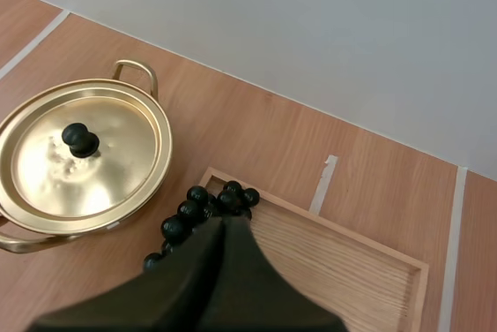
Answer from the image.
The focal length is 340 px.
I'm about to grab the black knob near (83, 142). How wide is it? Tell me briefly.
The width of the black knob near (83, 142) is 23 mm.
